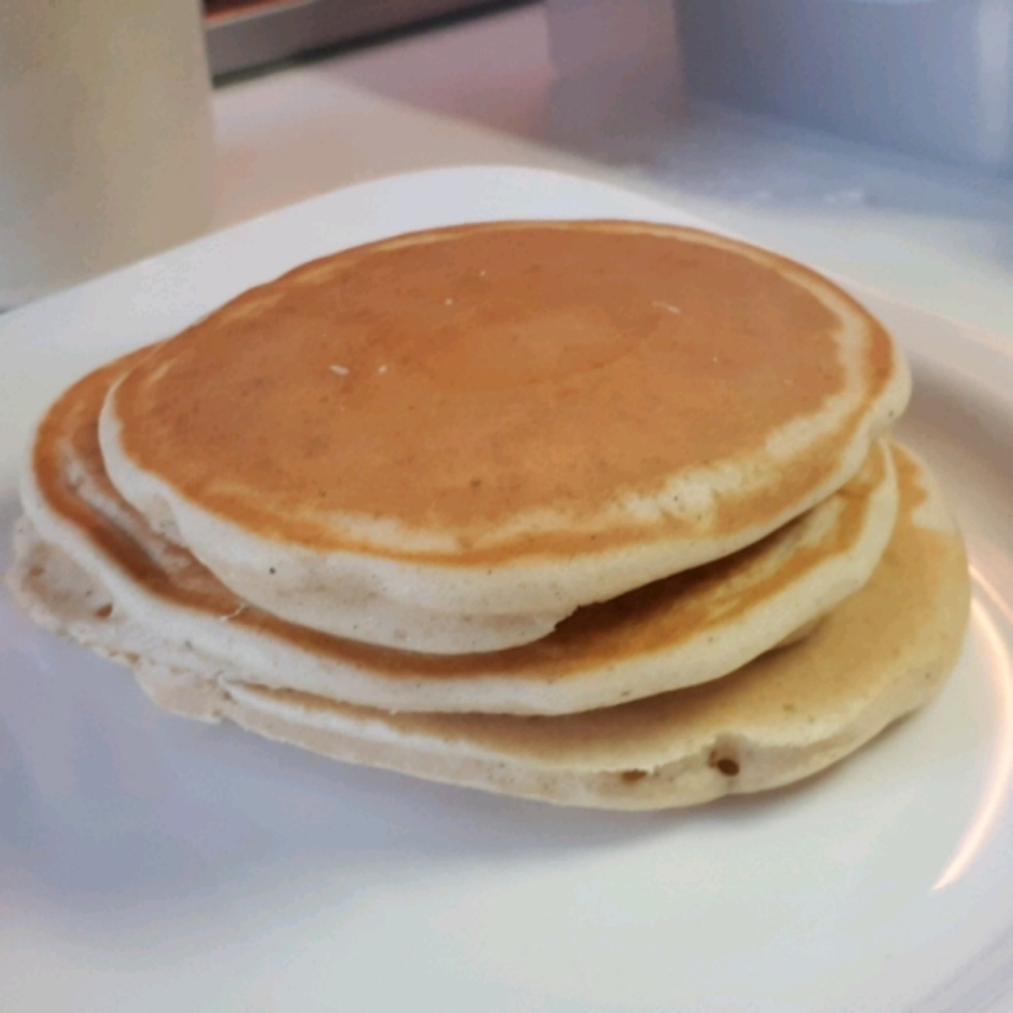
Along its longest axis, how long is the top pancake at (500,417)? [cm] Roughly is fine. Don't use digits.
Twelve centimetres.
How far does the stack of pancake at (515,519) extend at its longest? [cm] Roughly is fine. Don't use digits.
Thirteen centimetres.
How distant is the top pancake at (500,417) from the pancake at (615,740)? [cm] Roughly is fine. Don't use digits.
Five centimetres.
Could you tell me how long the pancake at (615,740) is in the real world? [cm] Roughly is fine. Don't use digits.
Thirteen centimetres.
